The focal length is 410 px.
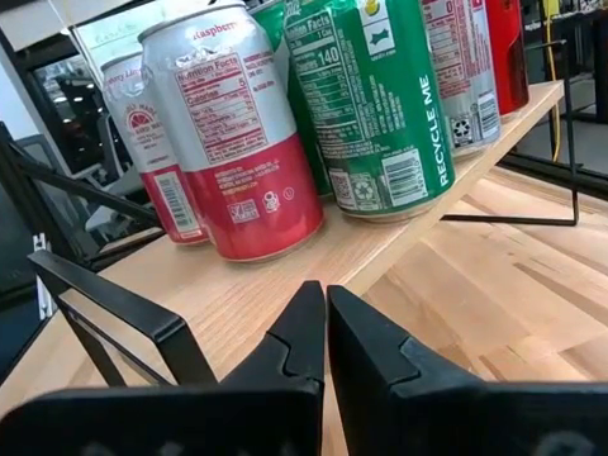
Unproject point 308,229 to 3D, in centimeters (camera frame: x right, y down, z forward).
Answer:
(0.2, 0.1, 21.5)

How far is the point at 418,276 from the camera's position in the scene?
42.7cm

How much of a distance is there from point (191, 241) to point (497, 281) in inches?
10.96

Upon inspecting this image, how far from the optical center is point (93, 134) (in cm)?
327.3

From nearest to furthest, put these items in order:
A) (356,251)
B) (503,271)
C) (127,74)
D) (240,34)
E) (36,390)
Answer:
(240,34)
(356,251)
(127,74)
(503,271)
(36,390)

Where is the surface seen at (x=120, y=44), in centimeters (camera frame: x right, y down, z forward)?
(-144.0, -144.1, 317.7)

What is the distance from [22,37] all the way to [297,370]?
4.141 meters

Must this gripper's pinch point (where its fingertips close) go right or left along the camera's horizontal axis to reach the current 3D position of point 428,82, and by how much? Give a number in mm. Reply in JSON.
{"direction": "right", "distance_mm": 49}

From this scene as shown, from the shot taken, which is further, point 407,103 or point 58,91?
point 58,91

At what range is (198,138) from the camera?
18.6 centimetres

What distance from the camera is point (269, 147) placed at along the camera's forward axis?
0.193 m

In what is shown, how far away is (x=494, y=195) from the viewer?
0.539 meters

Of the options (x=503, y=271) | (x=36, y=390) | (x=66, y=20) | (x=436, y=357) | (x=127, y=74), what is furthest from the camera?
(x=66, y=20)

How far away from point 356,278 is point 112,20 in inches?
146.04

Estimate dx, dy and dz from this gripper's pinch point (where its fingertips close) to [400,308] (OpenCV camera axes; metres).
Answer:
(0.083, 0.057, 0.279)

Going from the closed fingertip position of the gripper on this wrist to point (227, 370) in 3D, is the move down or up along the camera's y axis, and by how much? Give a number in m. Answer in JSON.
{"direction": "down", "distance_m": 0.031}

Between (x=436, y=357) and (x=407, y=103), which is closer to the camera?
(x=436, y=357)

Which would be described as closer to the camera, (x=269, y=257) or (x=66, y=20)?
(x=269, y=257)

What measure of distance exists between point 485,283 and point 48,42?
3932 mm

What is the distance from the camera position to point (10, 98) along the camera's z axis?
117.33 inches

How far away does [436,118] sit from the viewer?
7.70 inches

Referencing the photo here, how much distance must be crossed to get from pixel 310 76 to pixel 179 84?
59 mm

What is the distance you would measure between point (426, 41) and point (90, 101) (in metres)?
3.585

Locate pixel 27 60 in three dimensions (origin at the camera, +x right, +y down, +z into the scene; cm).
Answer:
(-222.8, -135.1, 322.2)

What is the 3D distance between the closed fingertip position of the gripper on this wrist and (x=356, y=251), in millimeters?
91

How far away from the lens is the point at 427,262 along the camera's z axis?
0.447 meters

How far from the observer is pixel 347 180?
20.6 cm
